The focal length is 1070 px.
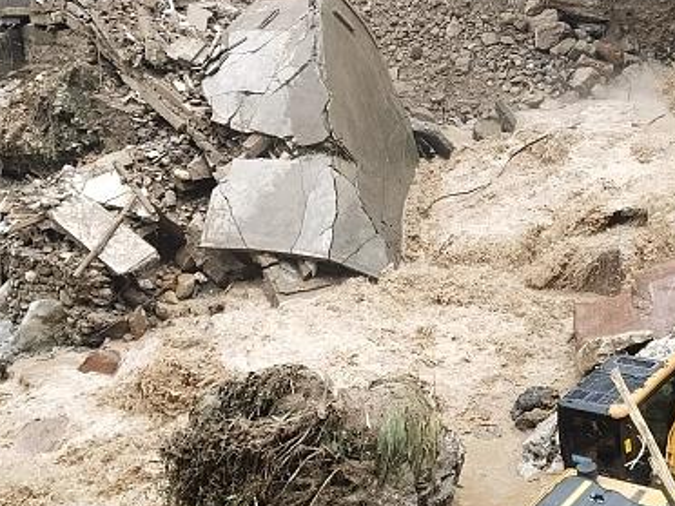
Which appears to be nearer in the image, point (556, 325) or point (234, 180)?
point (556, 325)

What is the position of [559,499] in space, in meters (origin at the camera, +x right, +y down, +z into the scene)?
(1.31, 1.45, 6.22)

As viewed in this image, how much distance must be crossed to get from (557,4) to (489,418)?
501 inches

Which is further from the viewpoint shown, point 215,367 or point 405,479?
point 215,367

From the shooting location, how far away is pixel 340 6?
17.4 meters

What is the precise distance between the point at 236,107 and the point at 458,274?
415cm

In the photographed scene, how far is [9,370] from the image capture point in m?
13.0

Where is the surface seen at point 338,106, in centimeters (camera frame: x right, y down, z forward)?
(2, -213, 1548)

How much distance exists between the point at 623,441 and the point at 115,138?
433 inches

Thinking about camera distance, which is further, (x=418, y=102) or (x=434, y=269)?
(x=418, y=102)

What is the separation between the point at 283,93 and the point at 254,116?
0.54m

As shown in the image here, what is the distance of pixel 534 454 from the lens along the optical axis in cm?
964

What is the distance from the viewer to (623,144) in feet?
54.8

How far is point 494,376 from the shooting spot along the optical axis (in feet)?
37.7

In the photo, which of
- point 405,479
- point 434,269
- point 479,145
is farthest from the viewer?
point 479,145

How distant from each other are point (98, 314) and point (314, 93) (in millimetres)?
4434

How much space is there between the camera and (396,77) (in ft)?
68.5

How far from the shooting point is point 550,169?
16.5 m

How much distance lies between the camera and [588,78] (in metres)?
19.9

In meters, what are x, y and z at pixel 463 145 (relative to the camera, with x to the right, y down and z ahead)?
(2.21, -1.88, 18.59)

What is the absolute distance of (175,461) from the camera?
827 centimetres

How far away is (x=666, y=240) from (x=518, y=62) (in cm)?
812

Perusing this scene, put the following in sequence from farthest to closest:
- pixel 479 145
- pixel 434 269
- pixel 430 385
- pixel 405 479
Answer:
pixel 479 145
pixel 434 269
pixel 430 385
pixel 405 479
